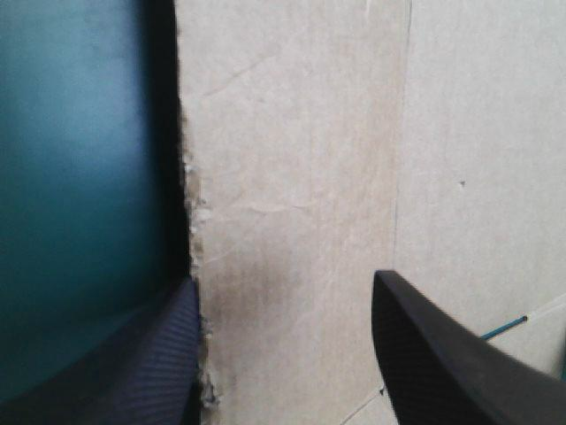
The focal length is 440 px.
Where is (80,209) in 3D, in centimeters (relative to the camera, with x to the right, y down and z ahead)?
(-5.0, 0.5, 11.1)

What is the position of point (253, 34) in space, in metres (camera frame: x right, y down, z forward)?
(-0.007, -0.044, 0.123)

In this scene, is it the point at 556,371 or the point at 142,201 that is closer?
the point at 142,201

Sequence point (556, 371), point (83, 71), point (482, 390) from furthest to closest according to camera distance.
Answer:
point (556, 371) → point (83, 71) → point (482, 390)

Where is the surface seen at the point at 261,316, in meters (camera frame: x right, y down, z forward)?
(-0.006, 0.041, 0.143)

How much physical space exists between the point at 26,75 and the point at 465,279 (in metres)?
0.200

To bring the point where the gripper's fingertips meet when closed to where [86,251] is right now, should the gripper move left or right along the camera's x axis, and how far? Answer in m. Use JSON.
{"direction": "left", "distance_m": 0.052}

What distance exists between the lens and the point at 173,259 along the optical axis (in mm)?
127

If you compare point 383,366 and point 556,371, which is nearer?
point 383,366

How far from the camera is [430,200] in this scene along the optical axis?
7.38 inches

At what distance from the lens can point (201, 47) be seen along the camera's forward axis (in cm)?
11.4

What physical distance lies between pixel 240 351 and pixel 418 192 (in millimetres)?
96

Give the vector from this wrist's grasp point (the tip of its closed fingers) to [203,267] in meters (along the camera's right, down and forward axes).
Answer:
(-0.024, -0.009, 0.007)

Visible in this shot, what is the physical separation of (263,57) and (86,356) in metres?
0.088

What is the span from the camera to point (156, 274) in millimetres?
125

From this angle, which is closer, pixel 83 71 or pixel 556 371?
pixel 83 71

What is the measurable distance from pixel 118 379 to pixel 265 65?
0.090m

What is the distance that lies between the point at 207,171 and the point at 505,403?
0.085m

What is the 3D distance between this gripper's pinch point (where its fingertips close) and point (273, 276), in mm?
24

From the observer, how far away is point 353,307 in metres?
0.173

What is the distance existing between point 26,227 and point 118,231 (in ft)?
0.069

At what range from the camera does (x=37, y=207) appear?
10.7cm

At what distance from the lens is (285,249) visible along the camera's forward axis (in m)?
0.145

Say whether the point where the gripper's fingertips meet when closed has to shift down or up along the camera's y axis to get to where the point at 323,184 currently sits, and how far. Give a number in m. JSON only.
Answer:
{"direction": "up", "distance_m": 0.034}

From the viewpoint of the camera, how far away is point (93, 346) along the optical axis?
121 millimetres

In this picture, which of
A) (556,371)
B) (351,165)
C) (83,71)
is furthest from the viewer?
(556,371)

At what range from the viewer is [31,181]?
0.105 m
